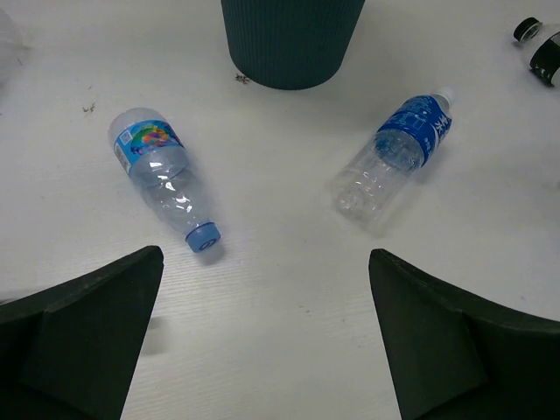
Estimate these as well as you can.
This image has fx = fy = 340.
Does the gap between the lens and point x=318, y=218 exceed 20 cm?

Yes.

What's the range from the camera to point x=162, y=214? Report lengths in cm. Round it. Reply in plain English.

The range from the camera to point x=162, y=214 is 34 cm.

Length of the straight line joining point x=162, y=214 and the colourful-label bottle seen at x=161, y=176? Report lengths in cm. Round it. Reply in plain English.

The Euclidean distance from point x=162, y=214 to the colourful-label bottle seen at x=161, y=176 measures 4 cm.

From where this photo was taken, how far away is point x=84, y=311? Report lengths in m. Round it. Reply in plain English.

Point x=84, y=311 is at a depth of 0.09 m.

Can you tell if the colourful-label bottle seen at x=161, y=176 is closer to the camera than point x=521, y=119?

Yes.

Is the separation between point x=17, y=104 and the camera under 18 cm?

No.

